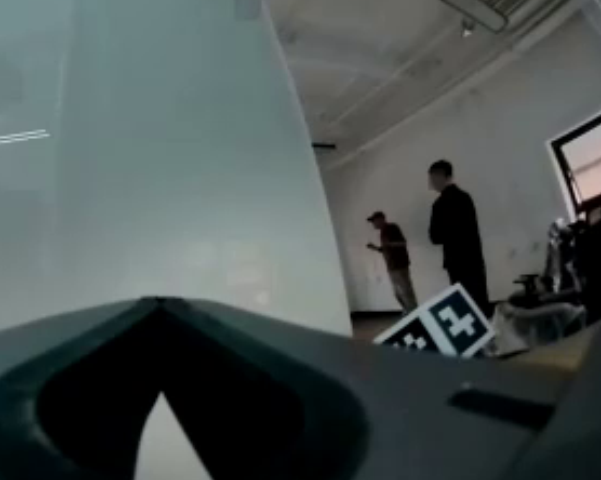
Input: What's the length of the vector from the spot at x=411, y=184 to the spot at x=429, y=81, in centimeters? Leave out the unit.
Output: 188.2
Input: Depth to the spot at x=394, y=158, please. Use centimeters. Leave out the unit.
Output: 597.3
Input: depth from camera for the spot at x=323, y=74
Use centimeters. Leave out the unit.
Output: 373.5
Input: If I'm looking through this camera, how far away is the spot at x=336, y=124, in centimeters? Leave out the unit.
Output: 507.3
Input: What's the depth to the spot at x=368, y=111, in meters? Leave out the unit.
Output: 4.862
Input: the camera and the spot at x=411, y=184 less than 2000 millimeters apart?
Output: no
